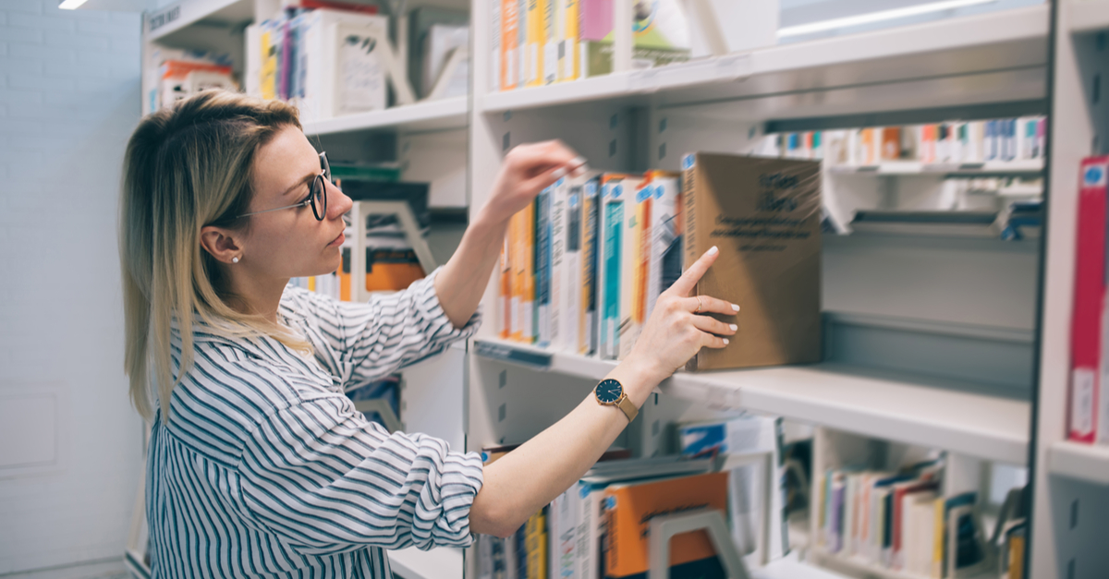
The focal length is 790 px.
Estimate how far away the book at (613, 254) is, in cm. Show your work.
Edges: (617, 173), (602, 357)
True size ~ 29.5 cm
Size in pixels = sqrt((617 - 602)**2 + (357 - 173)**2) = 185 px
Depth = focal length * true size / size in pixels = 790 * 29.5 / 185 = 126.0 cm
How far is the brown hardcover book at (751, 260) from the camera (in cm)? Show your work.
Edges: (751, 155), (751, 367)
True size ~ 31.2 cm
Size in pixels = 367 - 155 = 212 px
Depth = focal length * true size / size in pixels = 790 * 31.2 / 212 = 116.3 cm
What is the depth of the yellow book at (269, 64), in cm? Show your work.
Edges: (270, 20), (268, 99)
True size ~ 23.8 cm
Size in pixels = sqrt((270 - 268)**2 + (99 - 20)**2) = 79 px
Depth = focal length * true size / size in pixels = 790 * 23.8 / 79 = 238.0 cm
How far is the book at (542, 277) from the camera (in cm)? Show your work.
Edges: (545, 190), (541, 346)
True size ~ 27.8 cm
Size in pixels = sqrt((545 - 541)**2 + (346 - 190)**2) = 156 px
Depth = focal length * true size / size in pixels = 790 * 27.8 / 156 = 140.8 cm
